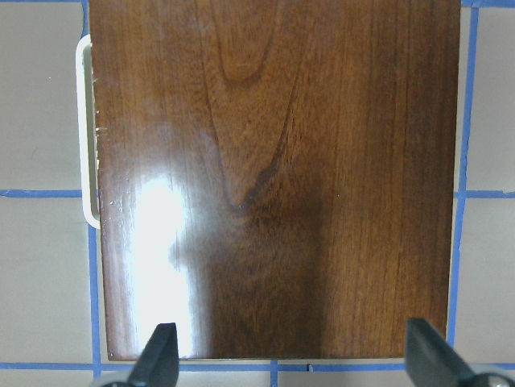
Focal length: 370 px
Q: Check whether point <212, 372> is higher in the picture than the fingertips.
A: No.
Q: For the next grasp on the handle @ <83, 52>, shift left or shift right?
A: Left.
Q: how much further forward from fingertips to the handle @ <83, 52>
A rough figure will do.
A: ~17 centimeters.
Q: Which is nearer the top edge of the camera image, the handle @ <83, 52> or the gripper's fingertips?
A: The handle @ <83, 52>.
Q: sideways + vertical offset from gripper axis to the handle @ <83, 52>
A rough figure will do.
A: 16 centimeters to the left / 16 centimeters up.
